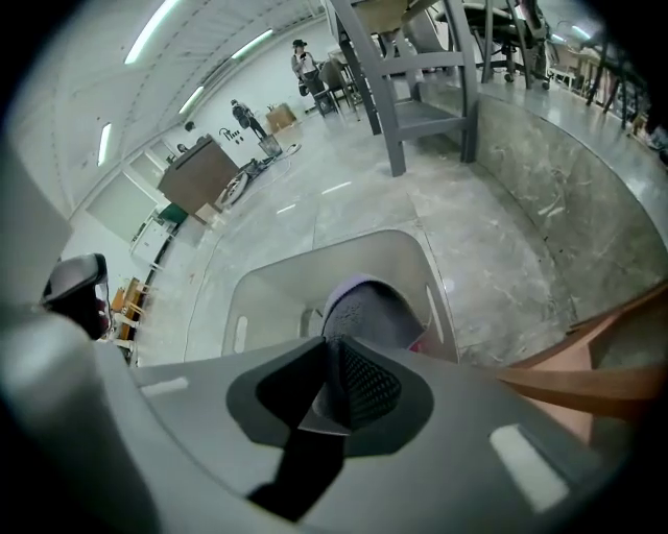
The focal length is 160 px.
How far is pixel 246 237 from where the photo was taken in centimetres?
91.0

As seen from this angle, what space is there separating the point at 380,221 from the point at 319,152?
101.8cm

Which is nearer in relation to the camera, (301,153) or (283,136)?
(301,153)

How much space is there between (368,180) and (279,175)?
0.937m

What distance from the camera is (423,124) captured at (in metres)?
0.427

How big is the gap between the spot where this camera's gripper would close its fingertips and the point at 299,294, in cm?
33.1

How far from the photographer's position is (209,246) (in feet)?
3.859

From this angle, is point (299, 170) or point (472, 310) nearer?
point (472, 310)

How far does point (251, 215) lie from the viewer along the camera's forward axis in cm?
106.1

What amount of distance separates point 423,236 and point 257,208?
3.607ft

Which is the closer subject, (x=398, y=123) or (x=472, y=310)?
(x=472, y=310)

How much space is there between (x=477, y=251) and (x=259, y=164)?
207.5 cm

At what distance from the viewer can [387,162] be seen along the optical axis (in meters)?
0.719

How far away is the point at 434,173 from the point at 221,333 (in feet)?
3.850

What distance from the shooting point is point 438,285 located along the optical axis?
36.3 cm

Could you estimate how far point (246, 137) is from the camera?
2520 mm

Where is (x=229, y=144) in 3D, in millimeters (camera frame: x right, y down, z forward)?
(-1843, -2035, 2111)

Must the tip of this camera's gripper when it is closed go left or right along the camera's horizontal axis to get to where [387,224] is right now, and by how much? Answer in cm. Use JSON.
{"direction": "right", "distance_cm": 19.5}

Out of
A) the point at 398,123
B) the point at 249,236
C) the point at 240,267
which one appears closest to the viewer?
the point at 398,123

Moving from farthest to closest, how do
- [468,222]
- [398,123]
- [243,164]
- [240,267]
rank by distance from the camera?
[243,164]
[240,267]
[398,123]
[468,222]

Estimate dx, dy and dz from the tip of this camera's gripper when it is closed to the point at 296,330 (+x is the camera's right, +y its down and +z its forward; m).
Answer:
(-0.104, 0.162, 0.343)

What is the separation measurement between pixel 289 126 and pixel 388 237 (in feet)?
15.797

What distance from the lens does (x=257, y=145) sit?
276.5 cm

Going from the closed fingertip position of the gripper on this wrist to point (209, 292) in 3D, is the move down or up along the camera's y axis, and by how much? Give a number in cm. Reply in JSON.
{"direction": "down", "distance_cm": 14.9}

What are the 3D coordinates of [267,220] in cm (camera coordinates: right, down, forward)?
(-39.7, -23.5, 89.8)

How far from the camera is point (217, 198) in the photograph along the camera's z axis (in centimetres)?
148.5

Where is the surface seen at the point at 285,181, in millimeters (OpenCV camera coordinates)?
(-367, -592, 1107)
